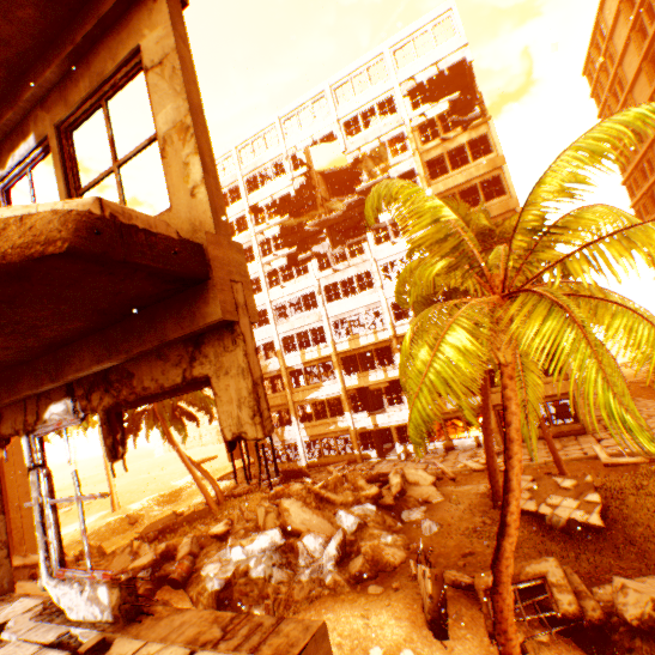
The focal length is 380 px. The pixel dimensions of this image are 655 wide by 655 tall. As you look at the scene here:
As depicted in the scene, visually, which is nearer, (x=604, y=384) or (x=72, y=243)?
(x=72, y=243)

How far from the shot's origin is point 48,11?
3.44 metres

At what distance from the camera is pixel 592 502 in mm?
13423

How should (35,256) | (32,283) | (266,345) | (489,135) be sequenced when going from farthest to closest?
1. (266,345)
2. (489,135)
3. (32,283)
4. (35,256)

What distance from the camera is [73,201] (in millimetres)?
2070

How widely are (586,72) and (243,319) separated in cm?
6569

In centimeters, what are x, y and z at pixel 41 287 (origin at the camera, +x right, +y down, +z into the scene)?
(-165, -22, 212)

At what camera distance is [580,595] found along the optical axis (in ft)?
26.2

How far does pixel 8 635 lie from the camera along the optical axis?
3533 millimetres

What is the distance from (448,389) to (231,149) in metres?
36.8

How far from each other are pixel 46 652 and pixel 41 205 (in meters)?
3.78

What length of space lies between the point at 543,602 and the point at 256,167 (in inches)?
1376

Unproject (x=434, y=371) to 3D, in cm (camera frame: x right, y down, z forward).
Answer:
(143, 61, 528)

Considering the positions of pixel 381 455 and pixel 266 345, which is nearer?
pixel 381 455

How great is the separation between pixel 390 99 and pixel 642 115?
30.9 meters

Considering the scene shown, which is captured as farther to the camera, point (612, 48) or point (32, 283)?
point (612, 48)

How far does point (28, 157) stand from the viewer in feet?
13.8

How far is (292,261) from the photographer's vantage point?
35.2 meters

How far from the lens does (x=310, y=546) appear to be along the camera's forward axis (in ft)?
41.8

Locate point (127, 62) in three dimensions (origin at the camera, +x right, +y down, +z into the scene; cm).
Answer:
(-183, -240, 348)

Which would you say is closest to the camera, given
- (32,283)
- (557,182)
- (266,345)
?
(32,283)

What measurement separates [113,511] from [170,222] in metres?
37.4

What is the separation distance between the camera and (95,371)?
352 centimetres
